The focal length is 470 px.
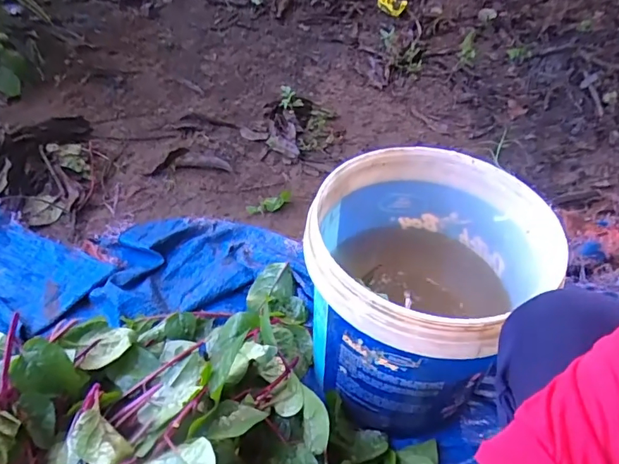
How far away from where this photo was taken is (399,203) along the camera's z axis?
28.31 inches

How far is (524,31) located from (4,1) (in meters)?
1.638

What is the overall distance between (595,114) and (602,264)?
1.794ft

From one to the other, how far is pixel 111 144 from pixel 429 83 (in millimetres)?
893

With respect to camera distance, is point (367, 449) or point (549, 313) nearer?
point (549, 313)

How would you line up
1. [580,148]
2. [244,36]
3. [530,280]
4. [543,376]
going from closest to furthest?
[543,376] < [530,280] < [580,148] < [244,36]

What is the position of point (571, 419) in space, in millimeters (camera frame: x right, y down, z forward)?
(178, 128, 322)

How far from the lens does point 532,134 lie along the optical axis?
3.989ft

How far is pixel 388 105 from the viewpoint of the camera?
1322 mm

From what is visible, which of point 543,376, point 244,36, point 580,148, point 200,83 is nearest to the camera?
point 543,376

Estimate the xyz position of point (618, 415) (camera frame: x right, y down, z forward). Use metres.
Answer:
(0.202, 0.120, 0.309)

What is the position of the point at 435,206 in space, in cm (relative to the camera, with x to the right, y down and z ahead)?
(19.1, -3.9, 71.7)

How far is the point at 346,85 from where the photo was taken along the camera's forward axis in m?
1.398

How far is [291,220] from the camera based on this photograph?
3.188 feet

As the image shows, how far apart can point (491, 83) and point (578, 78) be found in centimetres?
22.9

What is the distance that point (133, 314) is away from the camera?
2.572 ft

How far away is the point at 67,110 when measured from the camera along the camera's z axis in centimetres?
124.4

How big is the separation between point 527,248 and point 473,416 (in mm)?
270

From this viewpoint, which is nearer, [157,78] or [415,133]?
[415,133]

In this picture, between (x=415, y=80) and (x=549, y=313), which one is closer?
(x=549, y=313)

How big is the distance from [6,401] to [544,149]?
47.02 inches

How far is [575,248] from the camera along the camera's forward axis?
941mm

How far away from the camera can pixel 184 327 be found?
77.3 cm
